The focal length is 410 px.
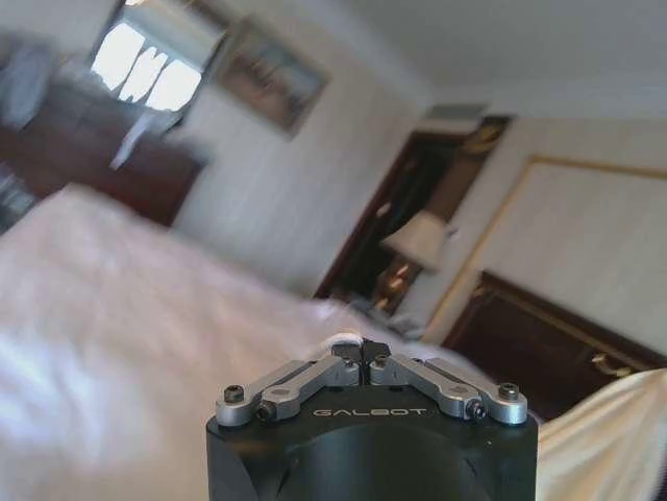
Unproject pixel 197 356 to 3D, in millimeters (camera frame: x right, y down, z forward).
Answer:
(-279, 202, 826)

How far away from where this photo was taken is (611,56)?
2235mm

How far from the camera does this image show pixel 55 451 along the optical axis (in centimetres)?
46.7

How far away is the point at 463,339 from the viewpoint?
240.8 cm

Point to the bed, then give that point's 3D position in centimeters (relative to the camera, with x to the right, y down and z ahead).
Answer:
(136,344), at (-36.3, 16.1, 74.0)

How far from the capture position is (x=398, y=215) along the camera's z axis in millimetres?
3985

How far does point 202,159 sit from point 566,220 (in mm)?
2358

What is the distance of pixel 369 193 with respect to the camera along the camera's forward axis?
403.7 centimetres

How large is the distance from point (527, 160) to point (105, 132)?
273.0cm

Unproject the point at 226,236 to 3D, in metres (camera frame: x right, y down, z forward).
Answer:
(-0.963, -0.175, 3.620)

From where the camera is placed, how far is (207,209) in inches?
137.25

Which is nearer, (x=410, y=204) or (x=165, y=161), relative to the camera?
(x=165, y=161)

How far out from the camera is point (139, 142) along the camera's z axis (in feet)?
8.855

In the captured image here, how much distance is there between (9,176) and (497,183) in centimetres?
311.2

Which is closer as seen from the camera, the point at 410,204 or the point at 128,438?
the point at 128,438

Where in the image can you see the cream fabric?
(600, 443)

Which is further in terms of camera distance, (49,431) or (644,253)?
(644,253)

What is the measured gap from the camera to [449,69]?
3.352m

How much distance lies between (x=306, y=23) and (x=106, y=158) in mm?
1898
